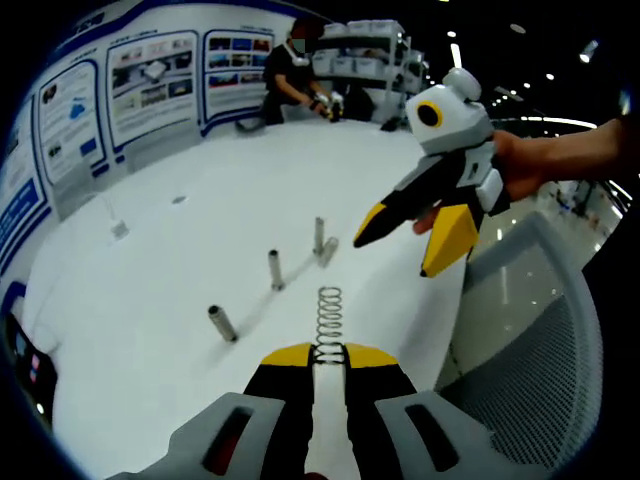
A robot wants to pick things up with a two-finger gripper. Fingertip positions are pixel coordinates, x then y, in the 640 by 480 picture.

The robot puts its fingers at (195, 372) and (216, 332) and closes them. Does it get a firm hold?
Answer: No

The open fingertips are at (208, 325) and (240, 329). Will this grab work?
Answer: Yes

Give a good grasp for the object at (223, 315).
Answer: [[209, 336], [239, 316]]

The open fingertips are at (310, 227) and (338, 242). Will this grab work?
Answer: Yes

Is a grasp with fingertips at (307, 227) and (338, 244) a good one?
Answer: Yes

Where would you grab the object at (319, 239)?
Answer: [[311, 246], [329, 231]]

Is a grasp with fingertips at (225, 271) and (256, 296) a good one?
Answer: No

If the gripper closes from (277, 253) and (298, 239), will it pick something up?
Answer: No

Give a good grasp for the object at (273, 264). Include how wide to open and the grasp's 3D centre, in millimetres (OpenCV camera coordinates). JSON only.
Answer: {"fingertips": [[265, 277], [286, 268]], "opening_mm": 27, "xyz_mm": [-55, 32, 243]}

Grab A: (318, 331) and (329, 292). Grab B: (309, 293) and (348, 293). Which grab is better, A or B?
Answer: B

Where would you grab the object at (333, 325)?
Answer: [[308, 311], [350, 312]]

